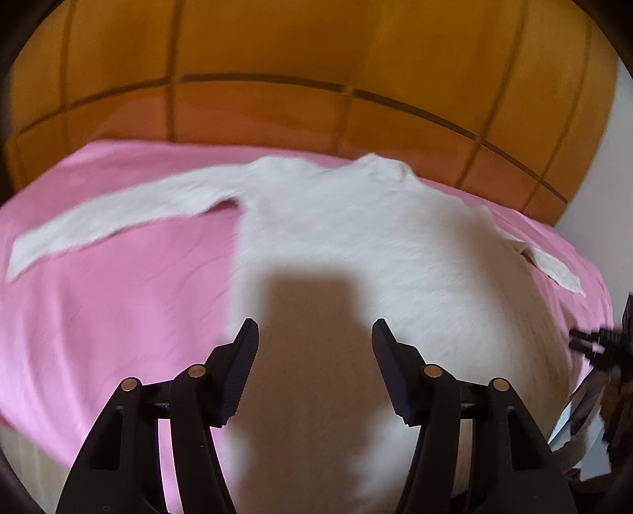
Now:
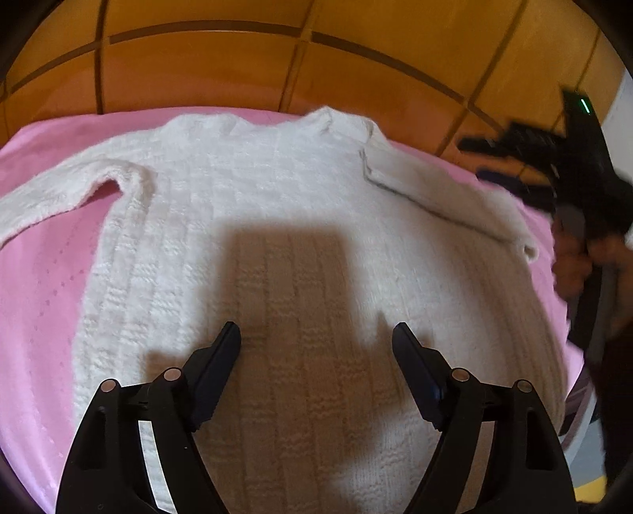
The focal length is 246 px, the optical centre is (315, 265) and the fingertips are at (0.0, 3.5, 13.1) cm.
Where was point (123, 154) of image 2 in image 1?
[229, 182]
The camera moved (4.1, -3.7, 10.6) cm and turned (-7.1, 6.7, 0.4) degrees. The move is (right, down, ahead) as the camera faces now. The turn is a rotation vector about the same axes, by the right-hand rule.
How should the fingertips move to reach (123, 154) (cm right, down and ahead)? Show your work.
Same point in image 1: (229, 182)
Lens distortion: too large to triangulate
Depth ~ 18.3 cm
Right of the camera ~ -20.8 cm
Down from the camera ~ -12.0 cm
Offset = (right, down, depth) - fingertips = (-20.8, -12.0, 18.3) - (0.0, 3.5, 13.1) = (-20.8, -15.5, 5.2) cm
Between the fingers? no
